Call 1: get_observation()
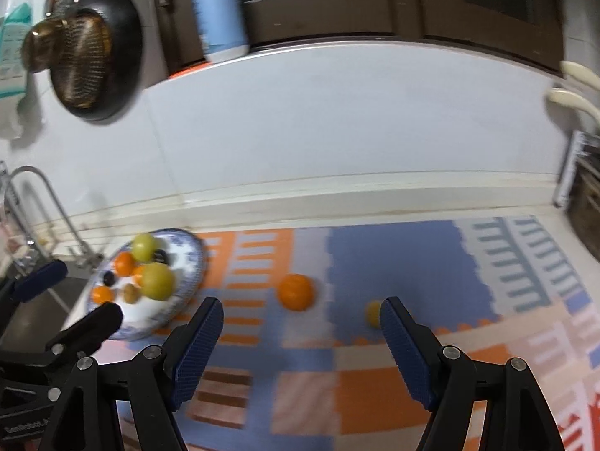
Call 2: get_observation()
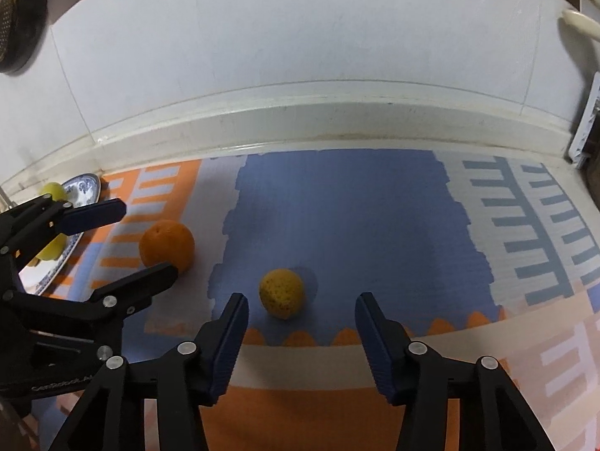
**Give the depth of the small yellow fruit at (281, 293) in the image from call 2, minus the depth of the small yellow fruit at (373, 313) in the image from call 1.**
-10.0 cm.

